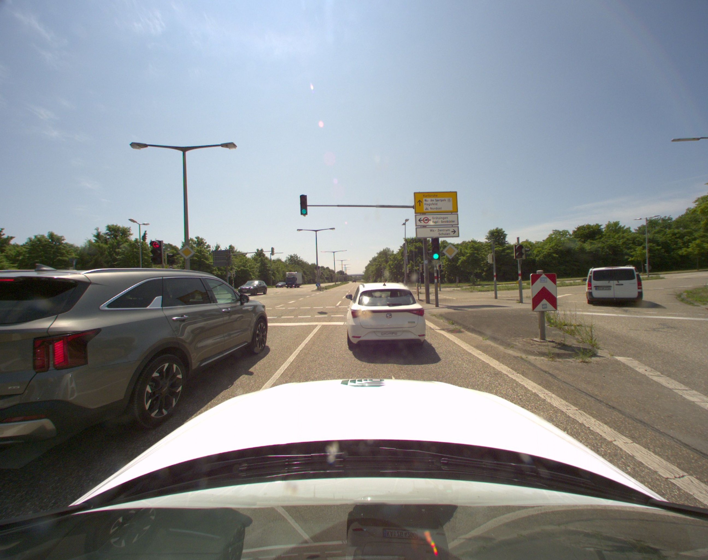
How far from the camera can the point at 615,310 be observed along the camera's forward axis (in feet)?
34.9

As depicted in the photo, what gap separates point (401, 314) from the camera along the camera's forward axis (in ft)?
16.9

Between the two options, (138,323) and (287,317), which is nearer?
(138,323)

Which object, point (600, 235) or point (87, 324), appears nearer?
point (87, 324)

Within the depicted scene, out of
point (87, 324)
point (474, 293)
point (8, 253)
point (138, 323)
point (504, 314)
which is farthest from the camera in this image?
point (8, 253)

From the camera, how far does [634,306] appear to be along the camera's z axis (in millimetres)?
11907

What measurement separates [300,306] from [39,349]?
1349 centimetres

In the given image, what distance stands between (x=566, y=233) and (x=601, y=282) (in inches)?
2210

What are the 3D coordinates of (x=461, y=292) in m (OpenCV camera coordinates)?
(10.00, 1.31, 25.84)

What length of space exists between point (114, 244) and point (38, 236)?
871 cm

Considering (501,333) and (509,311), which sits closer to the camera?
(501,333)

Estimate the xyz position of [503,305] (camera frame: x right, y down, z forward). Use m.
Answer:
(7.30, 1.33, 13.37)

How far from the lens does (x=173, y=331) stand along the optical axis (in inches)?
121

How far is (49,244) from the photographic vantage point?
40.7m

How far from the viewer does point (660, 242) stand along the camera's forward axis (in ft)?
179

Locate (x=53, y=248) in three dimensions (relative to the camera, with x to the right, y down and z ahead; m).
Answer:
(-46.86, -4.52, 40.61)

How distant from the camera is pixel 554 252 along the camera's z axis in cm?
5449

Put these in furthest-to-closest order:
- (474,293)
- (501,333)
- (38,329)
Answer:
(474,293) > (501,333) > (38,329)

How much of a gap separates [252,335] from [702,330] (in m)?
10.8

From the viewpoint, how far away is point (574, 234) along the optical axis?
208 feet

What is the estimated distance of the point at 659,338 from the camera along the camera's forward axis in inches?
236

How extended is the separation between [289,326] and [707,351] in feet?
31.8

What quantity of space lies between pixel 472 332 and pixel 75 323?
742 centimetres
